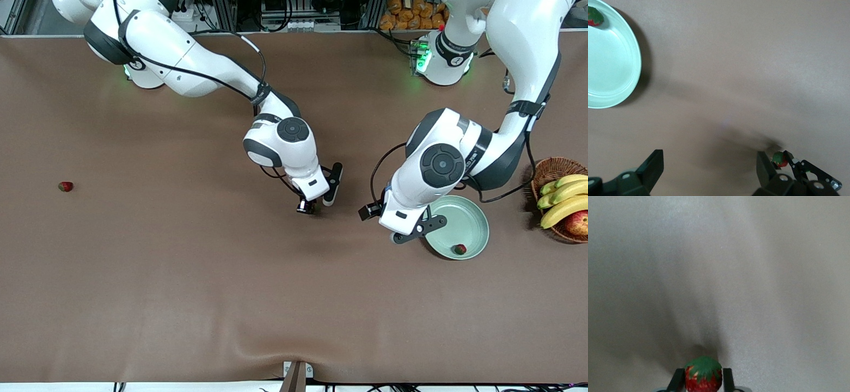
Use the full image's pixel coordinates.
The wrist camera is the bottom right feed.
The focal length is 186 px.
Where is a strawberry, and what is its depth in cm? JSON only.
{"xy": [703, 377], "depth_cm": 13.8}
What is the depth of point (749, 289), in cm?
17.9
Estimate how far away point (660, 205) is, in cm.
17.1
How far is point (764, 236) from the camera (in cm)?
18.3
